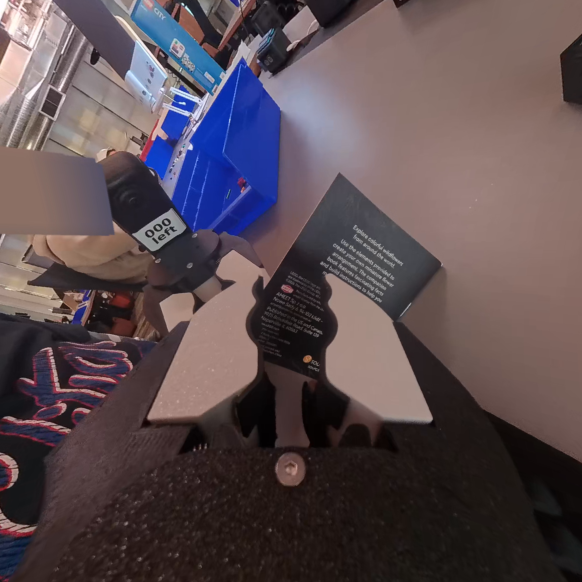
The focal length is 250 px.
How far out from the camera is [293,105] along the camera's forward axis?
18.93 inches

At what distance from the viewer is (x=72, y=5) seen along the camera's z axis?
0.99 meters

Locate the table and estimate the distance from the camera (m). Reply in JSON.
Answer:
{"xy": [452, 137], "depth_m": 0.207}

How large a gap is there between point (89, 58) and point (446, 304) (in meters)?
7.52

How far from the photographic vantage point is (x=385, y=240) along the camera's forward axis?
153mm

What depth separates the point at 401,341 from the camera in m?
0.09

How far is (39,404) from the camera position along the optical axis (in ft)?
0.70

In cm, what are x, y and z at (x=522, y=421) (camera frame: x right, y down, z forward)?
(11.4, 6.5, 12.3)

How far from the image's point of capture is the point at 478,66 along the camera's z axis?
21.1 centimetres

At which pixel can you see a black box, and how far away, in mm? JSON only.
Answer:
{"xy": [580, 71], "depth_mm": 135}

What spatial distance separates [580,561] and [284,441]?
181mm

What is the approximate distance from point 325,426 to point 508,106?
10.57 inches

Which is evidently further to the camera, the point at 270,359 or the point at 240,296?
the point at 270,359

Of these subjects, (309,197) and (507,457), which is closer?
(507,457)

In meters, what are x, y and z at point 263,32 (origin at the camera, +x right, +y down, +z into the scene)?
(-0.063, -0.610, 0.610)

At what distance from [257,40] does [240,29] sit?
2.32 m

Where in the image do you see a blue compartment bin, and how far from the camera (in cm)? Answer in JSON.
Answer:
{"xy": [235, 147], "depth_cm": 34.7}

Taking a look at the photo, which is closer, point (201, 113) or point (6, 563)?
point (6, 563)

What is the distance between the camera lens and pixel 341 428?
75 millimetres

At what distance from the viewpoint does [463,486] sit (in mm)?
50
